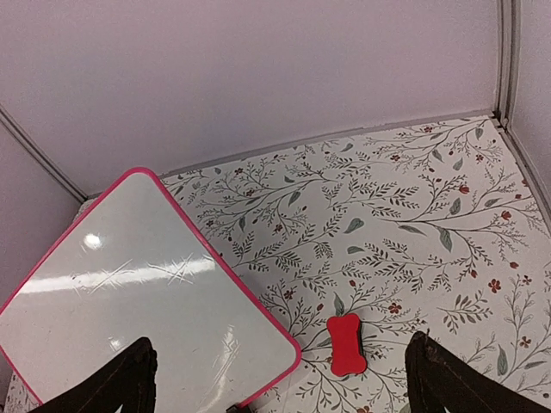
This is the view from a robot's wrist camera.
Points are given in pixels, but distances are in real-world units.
the spot at pixel (46, 144) distance from the spot at pixel (298, 216): 30.4 inches.
nearer of the spot at pixel (114, 234) and the spot at pixel (397, 237): The spot at pixel (114, 234).
farther of the spot at pixel (298, 216) and the spot at pixel (46, 144): The spot at pixel (46, 144).
lens-to-spot at pixel (219, 83) distance: 19.8 inches.
